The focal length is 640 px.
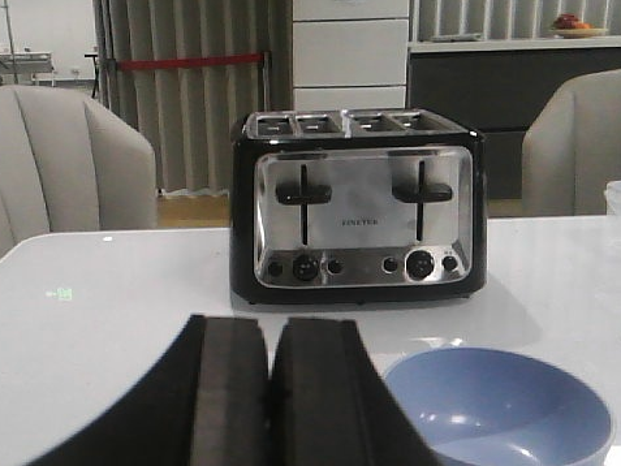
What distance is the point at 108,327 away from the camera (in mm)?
619

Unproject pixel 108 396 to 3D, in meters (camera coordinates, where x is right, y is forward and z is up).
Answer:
(-0.159, 0.499, -0.128)

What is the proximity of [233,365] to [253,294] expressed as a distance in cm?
55.0

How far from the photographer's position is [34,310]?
65.5 centimetres

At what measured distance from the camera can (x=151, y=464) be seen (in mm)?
73

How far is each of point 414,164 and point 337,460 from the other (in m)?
0.56

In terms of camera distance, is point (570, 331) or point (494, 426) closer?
point (494, 426)

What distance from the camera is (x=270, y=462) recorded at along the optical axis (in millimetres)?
80

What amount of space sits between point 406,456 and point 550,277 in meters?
0.70

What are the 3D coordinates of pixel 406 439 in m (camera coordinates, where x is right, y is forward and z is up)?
(0.012, 0.085, -0.027)

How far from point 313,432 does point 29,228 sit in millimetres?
1547

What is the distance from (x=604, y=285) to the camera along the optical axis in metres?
0.71

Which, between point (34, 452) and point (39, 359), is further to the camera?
point (39, 359)

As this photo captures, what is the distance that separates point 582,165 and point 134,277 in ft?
4.41

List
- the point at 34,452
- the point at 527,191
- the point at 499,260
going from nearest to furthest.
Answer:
the point at 34,452 → the point at 499,260 → the point at 527,191

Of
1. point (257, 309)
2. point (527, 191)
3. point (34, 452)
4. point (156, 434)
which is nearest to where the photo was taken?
point (156, 434)

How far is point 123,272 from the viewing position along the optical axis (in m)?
0.76

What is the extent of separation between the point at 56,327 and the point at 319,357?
578mm

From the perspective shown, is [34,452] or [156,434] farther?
[34,452]

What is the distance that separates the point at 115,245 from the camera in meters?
0.86

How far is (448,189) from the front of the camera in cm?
62.5

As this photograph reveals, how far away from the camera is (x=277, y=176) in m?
0.61

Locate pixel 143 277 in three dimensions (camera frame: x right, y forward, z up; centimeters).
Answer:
(-19.6, 74.3, -5.3)
